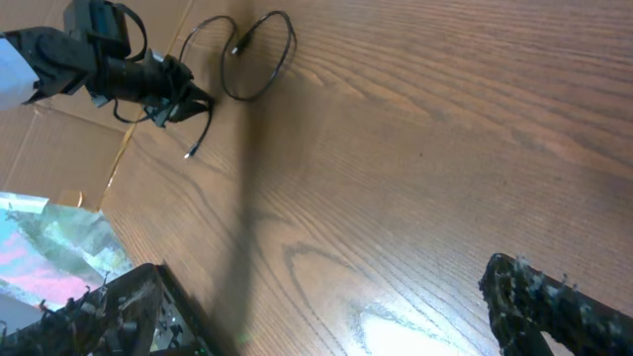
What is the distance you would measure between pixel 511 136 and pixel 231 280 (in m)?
0.39

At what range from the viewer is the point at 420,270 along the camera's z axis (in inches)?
12.11

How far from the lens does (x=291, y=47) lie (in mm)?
499

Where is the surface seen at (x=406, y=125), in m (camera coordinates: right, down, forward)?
(0.102, -0.056, 0.353)

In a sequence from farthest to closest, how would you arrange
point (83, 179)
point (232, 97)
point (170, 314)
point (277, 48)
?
point (83, 179), point (232, 97), point (277, 48), point (170, 314)

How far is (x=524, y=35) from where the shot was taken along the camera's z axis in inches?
11.87

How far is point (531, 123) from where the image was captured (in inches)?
11.06

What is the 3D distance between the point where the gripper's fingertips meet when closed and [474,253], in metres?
0.24

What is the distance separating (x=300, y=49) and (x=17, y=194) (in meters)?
0.68

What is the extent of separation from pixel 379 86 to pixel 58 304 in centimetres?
97.0

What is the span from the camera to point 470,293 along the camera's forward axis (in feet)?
0.91

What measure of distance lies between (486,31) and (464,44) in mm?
22

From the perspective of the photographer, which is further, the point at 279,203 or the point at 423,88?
the point at 279,203

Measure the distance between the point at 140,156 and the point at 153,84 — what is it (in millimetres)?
321

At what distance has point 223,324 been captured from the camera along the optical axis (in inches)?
17.58

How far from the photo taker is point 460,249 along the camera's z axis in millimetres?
291

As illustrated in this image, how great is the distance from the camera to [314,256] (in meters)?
0.38

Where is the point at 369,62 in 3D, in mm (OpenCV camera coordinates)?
(70, -142, 403)

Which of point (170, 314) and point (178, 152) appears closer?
point (170, 314)

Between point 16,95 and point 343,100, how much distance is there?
34.9cm

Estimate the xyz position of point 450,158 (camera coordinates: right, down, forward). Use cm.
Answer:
(13.5, -1.7, 31.6)

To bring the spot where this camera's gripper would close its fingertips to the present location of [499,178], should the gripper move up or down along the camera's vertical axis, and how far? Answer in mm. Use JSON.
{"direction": "up", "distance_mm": 33}

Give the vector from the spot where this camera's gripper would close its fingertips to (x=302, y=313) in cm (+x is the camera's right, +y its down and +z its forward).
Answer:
(-1.3, 12.6, 27.9)

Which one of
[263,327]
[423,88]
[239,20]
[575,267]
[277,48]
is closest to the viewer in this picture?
[575,267]

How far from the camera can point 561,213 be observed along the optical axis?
0.25 m

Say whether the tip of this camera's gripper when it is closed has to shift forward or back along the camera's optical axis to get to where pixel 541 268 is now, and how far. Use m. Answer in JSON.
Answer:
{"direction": "forward", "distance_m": 0.158}

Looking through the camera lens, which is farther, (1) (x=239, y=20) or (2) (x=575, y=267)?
(1) (x=239, y=20)
